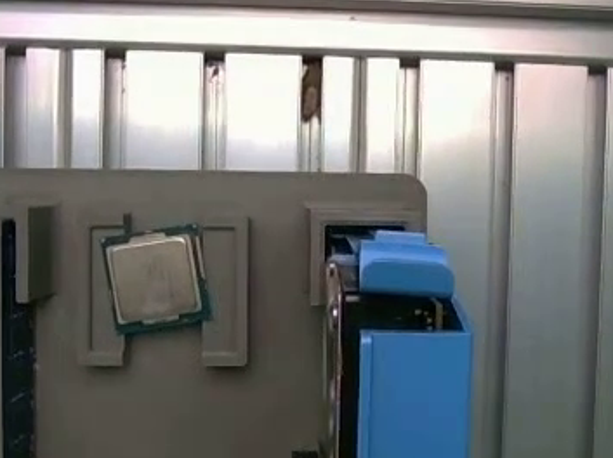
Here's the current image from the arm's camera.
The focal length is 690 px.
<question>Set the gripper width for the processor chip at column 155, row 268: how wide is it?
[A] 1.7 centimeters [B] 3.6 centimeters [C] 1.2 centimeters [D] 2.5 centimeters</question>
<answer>[B]</answer>
